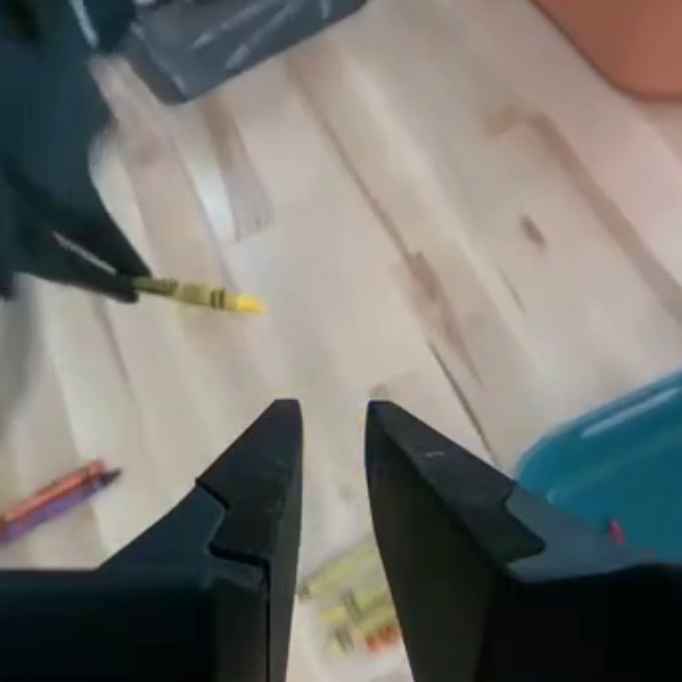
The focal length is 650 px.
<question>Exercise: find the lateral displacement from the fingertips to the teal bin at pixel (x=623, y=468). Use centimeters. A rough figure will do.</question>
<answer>Right by 16 centimeters</answer>
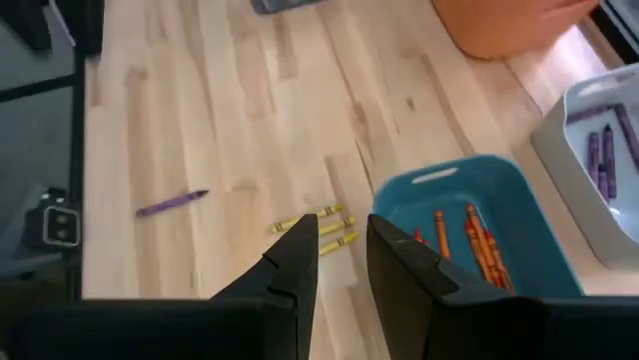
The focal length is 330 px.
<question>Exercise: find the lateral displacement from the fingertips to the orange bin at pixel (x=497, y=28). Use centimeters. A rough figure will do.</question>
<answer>Right by 20 centimeters</answer>
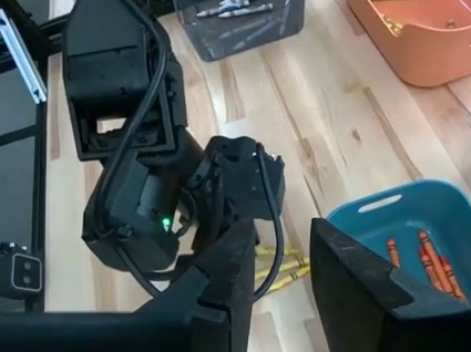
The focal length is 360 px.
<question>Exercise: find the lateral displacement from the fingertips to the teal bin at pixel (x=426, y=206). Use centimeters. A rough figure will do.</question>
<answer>Right by 17 centimeters</answer>
